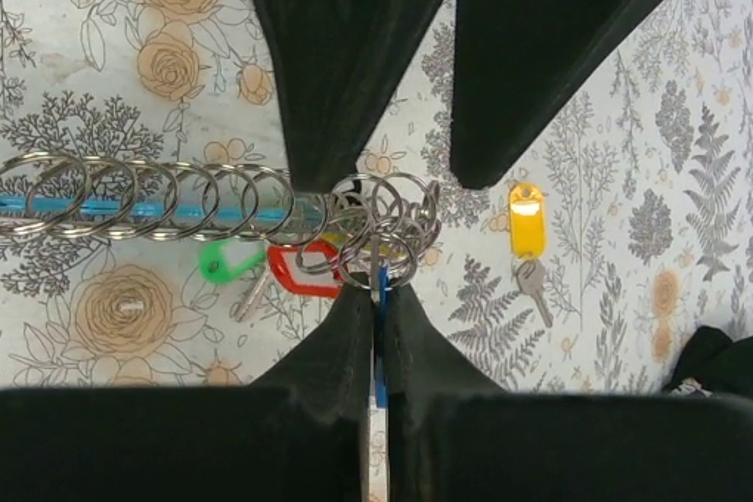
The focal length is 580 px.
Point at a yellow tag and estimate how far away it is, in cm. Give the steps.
Position in the image: (527, 203)
Edge pixels: (527, 183), (527, 259)
Apparent size = 259 − 183 = 76 px
True size ≈ 4.8 cm
Depth = focal length × true size / apparent size = 580 × 4.8 / 76 = 36.6 cm
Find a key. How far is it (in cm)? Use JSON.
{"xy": [530, 275], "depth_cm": 37.6}
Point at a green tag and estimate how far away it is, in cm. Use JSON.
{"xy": [225, 260], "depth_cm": 26.2}
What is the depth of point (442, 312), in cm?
33.7
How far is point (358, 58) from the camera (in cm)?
9.3
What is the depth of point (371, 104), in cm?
10.0
